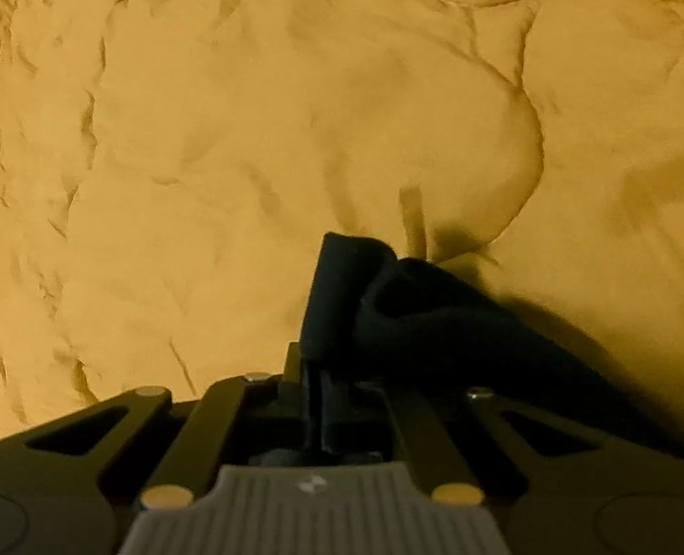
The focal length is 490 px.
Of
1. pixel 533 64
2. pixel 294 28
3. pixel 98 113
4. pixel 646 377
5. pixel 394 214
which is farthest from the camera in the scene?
pixel 98 113

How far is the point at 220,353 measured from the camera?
0.242m

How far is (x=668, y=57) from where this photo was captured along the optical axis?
0.372 feet

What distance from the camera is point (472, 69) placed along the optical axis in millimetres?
156

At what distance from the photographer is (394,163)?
0.580 feet

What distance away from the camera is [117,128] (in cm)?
33.1

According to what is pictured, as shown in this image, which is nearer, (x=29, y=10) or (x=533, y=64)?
(x=533, y=64)

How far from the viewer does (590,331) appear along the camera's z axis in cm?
13.0

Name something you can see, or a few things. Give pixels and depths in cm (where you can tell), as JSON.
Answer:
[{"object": "pants", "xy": [406, 316]}, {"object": "bedspread", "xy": [254, 92], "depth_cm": 22.6}]

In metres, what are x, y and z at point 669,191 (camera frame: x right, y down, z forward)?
(0.092, -0.022, 0.116)

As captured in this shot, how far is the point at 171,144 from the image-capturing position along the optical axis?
275mm

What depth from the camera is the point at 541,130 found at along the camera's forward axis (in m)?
0.142

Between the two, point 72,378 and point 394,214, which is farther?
point 72,378

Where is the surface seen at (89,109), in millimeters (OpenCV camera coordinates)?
(-221, -145, 377)

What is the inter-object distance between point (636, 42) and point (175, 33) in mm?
268

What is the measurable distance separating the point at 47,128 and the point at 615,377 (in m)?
0.570

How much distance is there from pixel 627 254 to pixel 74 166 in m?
0.432

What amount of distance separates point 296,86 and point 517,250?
4.82 inches
